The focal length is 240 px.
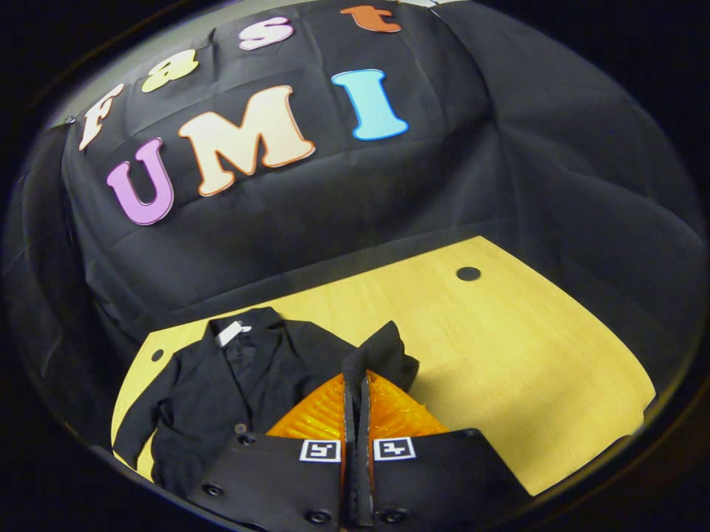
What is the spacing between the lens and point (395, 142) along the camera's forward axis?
638 millimetres

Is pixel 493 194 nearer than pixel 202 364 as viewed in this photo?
No

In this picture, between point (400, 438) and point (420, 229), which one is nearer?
point (400, 438)

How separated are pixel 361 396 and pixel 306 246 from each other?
26.55 inches

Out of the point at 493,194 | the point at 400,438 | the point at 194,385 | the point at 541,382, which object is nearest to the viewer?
the point at 400,438

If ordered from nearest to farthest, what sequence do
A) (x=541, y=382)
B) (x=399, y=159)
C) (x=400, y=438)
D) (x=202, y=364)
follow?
(x=400, y=438)
(x=541, y=382)
(x=202, y=364)
(x=399, y=159)

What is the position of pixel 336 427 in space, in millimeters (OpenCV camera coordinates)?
(-7, 73, 78)

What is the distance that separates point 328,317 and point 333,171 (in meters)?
0.466

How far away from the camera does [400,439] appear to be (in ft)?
0.205

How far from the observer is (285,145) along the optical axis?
59.2 centimetres

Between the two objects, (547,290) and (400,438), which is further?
(547,290)

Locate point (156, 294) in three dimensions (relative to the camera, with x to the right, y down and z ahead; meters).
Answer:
(-0.744, 0.097, 0.682)

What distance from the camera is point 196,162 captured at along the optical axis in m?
0.545

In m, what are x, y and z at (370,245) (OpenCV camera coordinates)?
(0.050, -0.077, 0.790)

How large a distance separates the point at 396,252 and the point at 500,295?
465 millimetres

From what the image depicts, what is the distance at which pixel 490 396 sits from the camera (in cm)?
22.5

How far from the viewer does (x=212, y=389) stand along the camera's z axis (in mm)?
318

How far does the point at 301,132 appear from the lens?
0.583 meters

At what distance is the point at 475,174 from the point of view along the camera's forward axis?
0.716 meters

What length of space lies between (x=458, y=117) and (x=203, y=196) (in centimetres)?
85.2

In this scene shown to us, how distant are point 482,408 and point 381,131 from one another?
0.762 meters

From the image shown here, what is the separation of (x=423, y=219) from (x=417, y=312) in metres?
0.473

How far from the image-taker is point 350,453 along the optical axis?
6.2 cm
